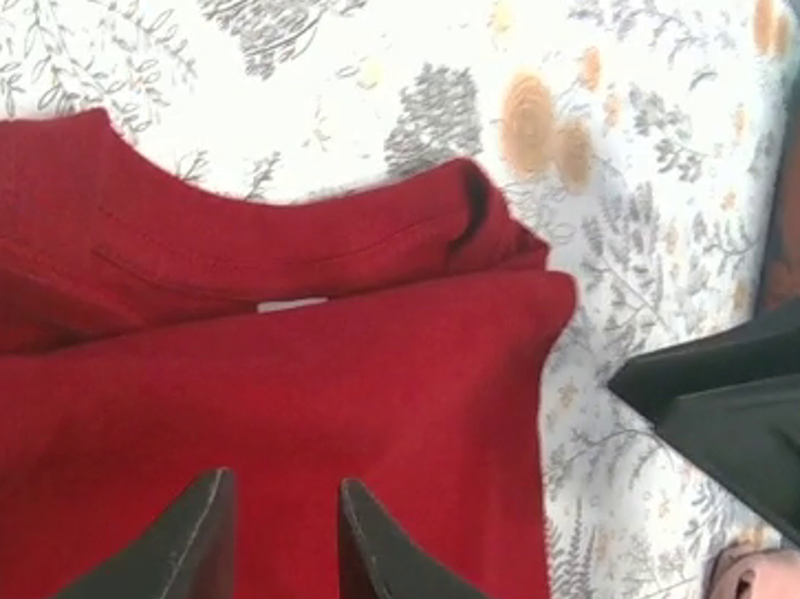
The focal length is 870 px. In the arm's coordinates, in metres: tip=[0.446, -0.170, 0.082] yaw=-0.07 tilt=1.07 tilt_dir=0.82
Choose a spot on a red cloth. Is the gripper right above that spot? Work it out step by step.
Red cloth: pixel (76, 357)
Going straight down, the gripper lands at: (101, 453)
Offset right in the image ≈ -0.003 m
Offset up in the image ≈ 0.021 m
Image right, in the arm's axes = (cos(yaw), sin(yaw)) = (cos(-0.07), sin(-0.07)) = (0.998, -0.070)
Image up, in the arm's axes = (-sin(yaw), cos(yaw)) = (0.070, 0.998)
Move = offset right * image right + offset up * image up = -0.003 * (0.998, -0.070) + 0.021 * (0.070, 0.998) = (-0.002, 0.021) m
New position = tip + move = (0.446, -0.170) + (-0.002, 0.021) = (0.444, -0.149) m
Length of the move = sqrt((-0.002)^2 + 0.021^2) = 0.021 m
Lined up (within 0.02 m)? 0.021 >= 0.02, so no
